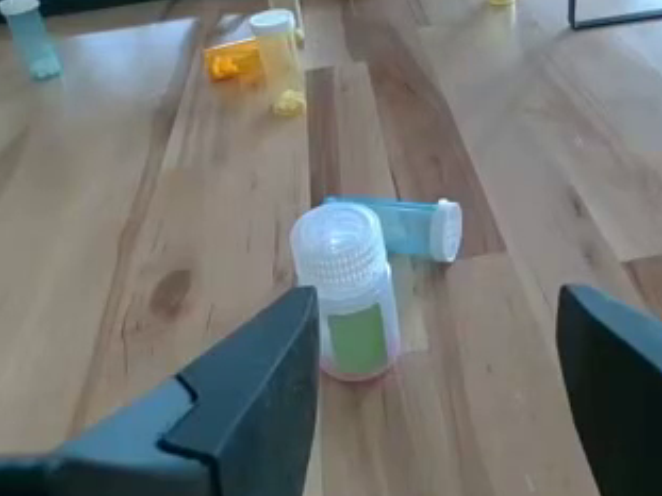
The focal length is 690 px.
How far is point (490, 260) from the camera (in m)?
0.305
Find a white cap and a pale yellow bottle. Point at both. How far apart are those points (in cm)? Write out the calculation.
White cap: at (335, 235), depth ≈ 23.2 cm
Pale yellow bottle: at (273, 24), depth ≈ 40.8 cm
Offset across the image ≈ 12.5 cm
Depth offset = 40.8 − 23.2 = 17.6 cm
Distance = √(offset across the image² + depth offset²) = √(12.5² + 17.6²) = 21.6 cm
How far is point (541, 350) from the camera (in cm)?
26.0
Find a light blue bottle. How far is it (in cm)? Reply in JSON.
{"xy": [32, 41], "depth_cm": 53.4}
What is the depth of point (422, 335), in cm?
27.3
